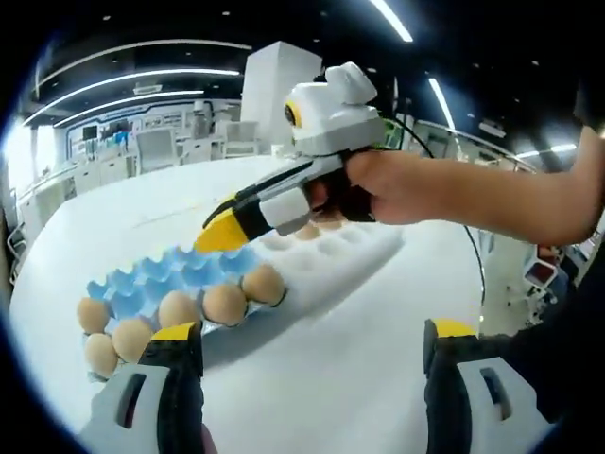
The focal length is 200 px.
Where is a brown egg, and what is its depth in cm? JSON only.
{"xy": [263, 286], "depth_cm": 17.6}
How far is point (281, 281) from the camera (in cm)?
19.3
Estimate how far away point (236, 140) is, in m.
2.568
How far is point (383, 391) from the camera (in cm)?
13.0
